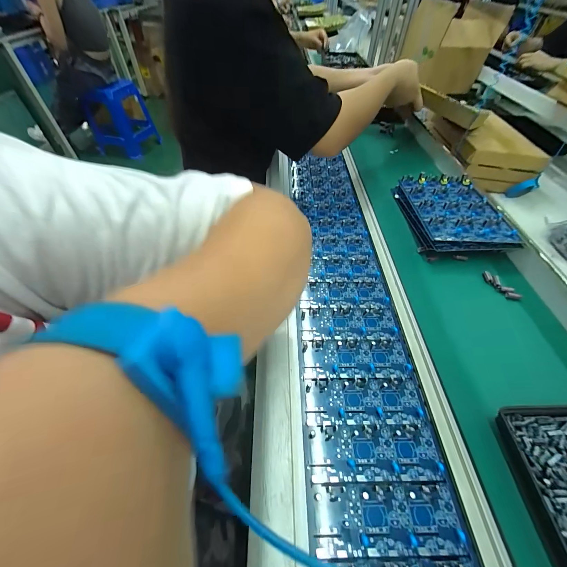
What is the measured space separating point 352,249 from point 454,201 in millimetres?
199

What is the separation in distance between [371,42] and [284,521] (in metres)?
2.266

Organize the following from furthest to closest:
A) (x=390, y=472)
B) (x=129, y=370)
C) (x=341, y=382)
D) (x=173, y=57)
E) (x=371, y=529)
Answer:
(x=173, y=57) > (x=341, y=382) > (x=390, y=472) > (x=371, y=529) > (x=129, y=370)

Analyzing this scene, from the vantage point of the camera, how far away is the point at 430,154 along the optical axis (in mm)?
615

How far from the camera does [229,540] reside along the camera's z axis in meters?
0.351

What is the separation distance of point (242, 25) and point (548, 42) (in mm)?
1540

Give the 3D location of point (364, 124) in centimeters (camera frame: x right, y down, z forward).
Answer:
(14.9, -29.2, 47.7)

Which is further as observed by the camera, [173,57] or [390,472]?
[173,57]

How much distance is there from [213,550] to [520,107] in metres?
1.611

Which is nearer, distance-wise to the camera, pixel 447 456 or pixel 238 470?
pixel 447 456

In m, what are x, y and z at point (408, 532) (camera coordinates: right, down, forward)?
(0.108, 0.216, 0.226)

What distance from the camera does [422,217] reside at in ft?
1.420

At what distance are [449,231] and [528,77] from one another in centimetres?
122.2

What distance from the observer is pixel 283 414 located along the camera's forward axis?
0.272m

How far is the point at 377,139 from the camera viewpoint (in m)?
0.689

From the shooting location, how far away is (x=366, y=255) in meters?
0.436

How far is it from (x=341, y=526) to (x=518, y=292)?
0.368 metres

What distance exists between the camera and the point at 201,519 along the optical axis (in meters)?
0.351

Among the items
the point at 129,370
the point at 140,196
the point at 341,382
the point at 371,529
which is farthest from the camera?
the point at 341,382

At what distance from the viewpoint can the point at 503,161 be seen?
2.198 ft

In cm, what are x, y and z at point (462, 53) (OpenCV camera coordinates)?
(67.4, -86.7, 97.8)

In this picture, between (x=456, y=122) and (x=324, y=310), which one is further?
(x=456, y=122)

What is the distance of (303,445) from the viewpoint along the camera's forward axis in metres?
0.266
